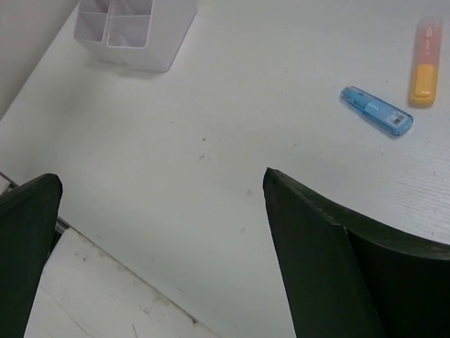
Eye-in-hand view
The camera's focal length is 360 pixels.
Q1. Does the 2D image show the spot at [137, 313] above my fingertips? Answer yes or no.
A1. no

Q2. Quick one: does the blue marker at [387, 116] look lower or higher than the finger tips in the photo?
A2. higher

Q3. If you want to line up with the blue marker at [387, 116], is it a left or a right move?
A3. right

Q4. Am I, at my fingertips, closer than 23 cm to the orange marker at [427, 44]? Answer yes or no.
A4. no

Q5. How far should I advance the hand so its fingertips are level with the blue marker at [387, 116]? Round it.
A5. 19 cm

